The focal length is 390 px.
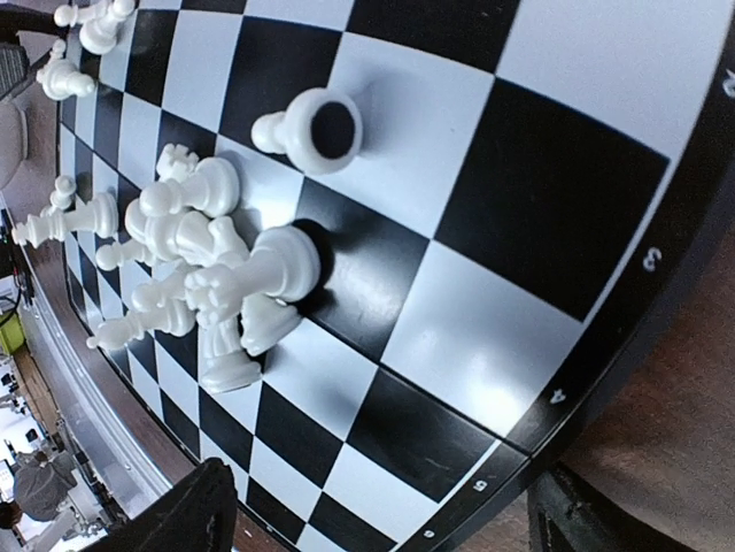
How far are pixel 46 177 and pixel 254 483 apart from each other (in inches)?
12.03

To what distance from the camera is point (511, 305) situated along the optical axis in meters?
0.067

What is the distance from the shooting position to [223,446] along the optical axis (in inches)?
5.80

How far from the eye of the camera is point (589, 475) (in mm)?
84

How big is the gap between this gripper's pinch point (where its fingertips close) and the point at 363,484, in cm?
1.7

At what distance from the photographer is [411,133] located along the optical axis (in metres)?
0.066

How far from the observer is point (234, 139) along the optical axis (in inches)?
3.53

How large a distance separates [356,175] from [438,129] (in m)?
0.018

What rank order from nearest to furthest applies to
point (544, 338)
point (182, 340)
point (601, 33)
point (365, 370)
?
point (601, 33), point (544, 338), point (365, 370), point (182, 340)

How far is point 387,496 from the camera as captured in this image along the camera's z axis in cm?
10.2

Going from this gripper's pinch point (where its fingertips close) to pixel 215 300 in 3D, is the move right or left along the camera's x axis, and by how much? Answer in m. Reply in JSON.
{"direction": "left", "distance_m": 0.034}

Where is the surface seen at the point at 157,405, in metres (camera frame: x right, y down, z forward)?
(-0.113, 0.069, 0.176)

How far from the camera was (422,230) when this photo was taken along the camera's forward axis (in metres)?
0.071

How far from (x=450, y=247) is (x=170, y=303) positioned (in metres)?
0.086

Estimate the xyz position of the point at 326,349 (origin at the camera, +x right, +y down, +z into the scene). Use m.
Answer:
(-0.011, 0.018, 0.092)

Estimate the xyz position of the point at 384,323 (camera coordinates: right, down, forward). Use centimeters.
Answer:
(0.2, 1.1, 8.1)

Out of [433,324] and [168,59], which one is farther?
[168,59]

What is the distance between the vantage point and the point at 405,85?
6.4cm

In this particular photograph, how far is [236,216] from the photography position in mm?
97

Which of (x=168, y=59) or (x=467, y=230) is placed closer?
(x=467, y=230)

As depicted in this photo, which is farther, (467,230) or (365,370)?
(365,370)

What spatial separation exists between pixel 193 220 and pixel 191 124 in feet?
0.093

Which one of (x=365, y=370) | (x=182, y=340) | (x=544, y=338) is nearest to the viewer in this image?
(x=544, y=338)

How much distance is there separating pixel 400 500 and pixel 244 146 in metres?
0.105

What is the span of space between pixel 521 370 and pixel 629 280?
0.027 metres

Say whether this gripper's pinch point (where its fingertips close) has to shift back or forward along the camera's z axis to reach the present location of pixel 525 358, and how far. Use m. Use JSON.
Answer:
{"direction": "back", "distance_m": 0.023}

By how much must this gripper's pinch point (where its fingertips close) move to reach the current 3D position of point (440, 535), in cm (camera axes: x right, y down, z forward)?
(1.8, 2.4, 0.6)
